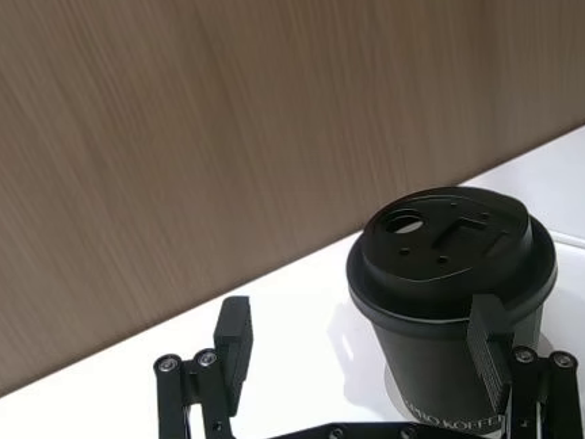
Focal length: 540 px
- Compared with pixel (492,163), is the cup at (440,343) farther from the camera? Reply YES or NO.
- NO.
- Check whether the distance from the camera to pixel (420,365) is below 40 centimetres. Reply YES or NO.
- YES.
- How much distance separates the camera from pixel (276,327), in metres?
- 0.347 metres or so.
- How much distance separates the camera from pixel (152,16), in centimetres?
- I'd estimate 31.0 centimetres.
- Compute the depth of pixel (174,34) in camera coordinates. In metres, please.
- It's roughly 0.317 metres from the lens.
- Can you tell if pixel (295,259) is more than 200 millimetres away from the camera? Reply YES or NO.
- YES.
